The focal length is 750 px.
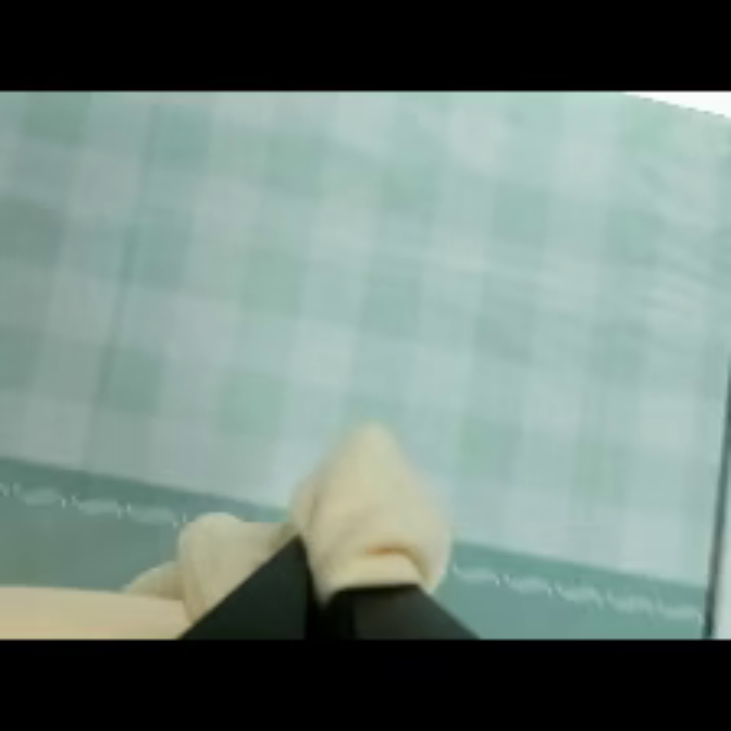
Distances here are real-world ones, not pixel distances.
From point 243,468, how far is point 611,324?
0.906 feet

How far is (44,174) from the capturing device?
0.49 meters

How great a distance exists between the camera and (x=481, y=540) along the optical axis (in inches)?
19.87

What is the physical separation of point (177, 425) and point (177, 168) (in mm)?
174

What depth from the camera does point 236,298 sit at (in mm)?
500

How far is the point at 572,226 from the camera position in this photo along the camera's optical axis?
0.53 metres

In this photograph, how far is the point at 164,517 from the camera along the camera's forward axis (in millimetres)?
479

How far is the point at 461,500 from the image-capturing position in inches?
19.88

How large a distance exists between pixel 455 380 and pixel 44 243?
0.945 feet

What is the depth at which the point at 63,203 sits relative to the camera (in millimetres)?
493

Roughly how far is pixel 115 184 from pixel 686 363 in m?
0.41

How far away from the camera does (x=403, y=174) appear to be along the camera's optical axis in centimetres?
52.0

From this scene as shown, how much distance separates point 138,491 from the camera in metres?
0.48

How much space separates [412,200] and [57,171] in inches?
9.43

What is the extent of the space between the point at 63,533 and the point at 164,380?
0.380 ft

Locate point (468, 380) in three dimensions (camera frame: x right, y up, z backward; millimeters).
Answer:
(104, 18, -513)

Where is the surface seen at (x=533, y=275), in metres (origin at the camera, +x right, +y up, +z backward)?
(0.151, 0.091, -0.523)

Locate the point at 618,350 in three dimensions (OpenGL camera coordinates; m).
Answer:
(0.211, 0.039, -0.525)
